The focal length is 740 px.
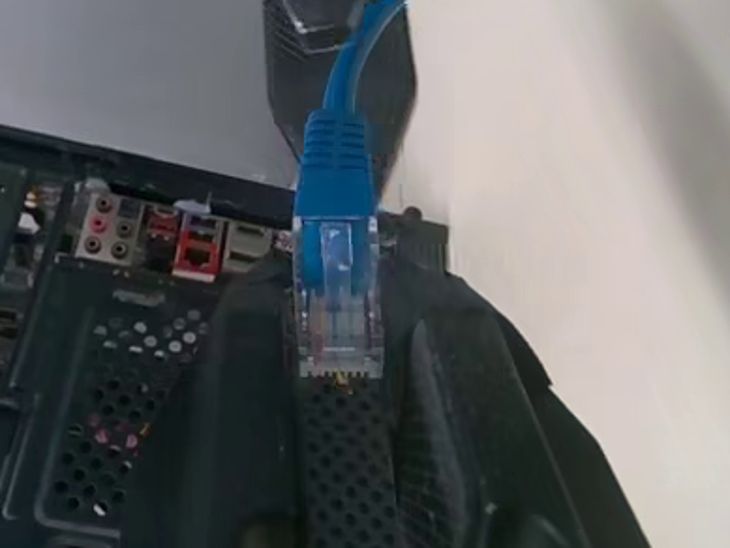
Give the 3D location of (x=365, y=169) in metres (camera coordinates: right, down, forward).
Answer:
(0.000, -0.013, 0.093)

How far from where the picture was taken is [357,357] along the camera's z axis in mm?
85

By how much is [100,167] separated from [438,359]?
27.9cm

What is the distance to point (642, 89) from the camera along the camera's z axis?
24.0 centimetres

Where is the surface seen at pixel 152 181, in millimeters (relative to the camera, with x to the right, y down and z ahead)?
(-94, -41, 320)

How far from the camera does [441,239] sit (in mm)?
384

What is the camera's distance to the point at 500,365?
2.89 inches

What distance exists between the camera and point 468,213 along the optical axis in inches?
14.54

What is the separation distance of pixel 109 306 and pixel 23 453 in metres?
0.067

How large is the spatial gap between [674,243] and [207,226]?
189 millimetres

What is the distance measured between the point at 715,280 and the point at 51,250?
24.2 cm

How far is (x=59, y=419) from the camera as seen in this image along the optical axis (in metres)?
0.273

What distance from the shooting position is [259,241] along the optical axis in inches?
12.96

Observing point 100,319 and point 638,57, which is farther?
point 100,319

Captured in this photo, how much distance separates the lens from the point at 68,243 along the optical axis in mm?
304

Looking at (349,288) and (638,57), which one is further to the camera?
(638,57)

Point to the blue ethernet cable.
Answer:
(334, 167)

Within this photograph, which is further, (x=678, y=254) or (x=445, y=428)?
(x=678, y=254)
